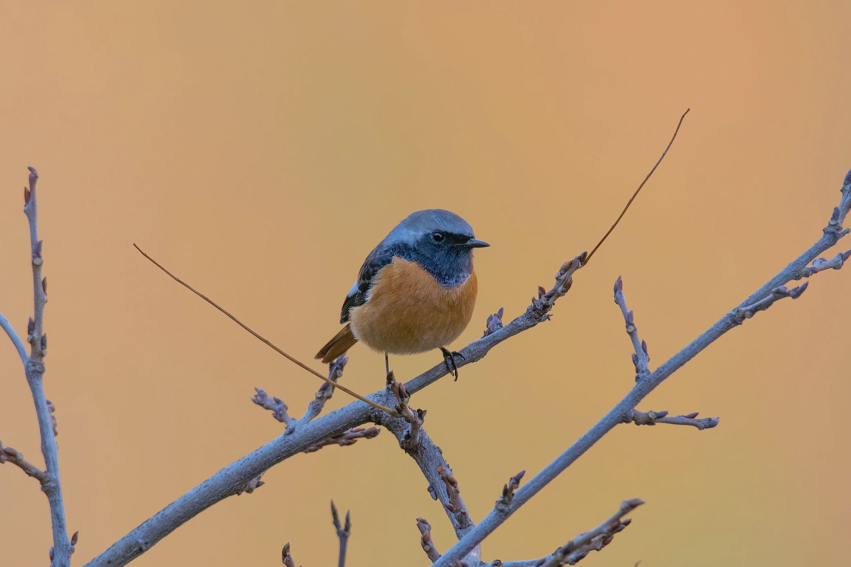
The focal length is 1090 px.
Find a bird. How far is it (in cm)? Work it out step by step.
Location: (413, 290)
Endpoints: (328, 362), (467, 223)
Apparent span = sqrt((467 - 328)**2 + (362 - 223)**2) = 197 px
Physical span ~ 9.8 cm
Depth = focal length * physical span / apparent span = 1090 * 9.8 / 197 = 54.2 cm
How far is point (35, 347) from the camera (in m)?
0.41
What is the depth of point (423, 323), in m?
0.53
